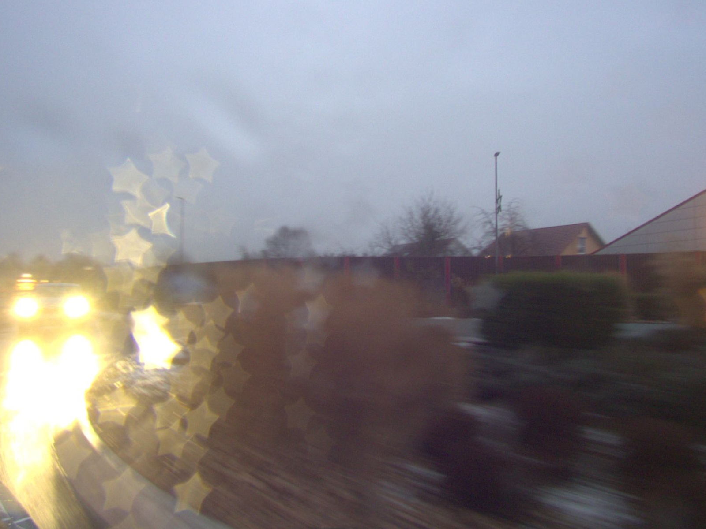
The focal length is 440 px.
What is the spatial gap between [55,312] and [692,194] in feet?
112

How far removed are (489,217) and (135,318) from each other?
3478 centimetres

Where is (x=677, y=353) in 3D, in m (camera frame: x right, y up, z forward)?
(3.83, -1.02, 5.35)

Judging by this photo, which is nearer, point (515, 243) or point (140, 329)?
point (140, 329)

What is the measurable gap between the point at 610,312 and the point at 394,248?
164 feet

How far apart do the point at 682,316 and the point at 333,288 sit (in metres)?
5.15

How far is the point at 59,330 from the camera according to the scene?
1395 cm

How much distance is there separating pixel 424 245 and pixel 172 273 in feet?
97.2

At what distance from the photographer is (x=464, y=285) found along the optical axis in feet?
81.7

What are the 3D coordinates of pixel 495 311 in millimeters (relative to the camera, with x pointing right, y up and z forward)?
(1881, -605, 5903)

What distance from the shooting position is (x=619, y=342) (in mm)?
5554

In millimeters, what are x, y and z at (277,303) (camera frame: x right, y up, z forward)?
(-673, -333, 3908)

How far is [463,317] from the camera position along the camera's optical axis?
382 centimetres

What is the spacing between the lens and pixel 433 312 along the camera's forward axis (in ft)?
13.0

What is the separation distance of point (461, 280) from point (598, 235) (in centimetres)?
4592

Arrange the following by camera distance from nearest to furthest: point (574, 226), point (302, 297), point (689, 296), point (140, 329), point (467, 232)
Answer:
1. point (302, 297)
2. point (689, 296)
3. point (140, 329)
4. point (467, 232)
5. point (574, 226)

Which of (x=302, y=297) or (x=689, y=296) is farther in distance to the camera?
(x=689, y=296)

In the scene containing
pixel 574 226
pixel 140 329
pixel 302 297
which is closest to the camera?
pixel 302 297

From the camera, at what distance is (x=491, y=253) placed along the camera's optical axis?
26.0m

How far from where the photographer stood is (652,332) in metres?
6.02

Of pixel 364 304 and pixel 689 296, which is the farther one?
pixel 689 296

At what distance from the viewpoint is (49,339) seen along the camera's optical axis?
45.5ft

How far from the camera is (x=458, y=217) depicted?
179 ft
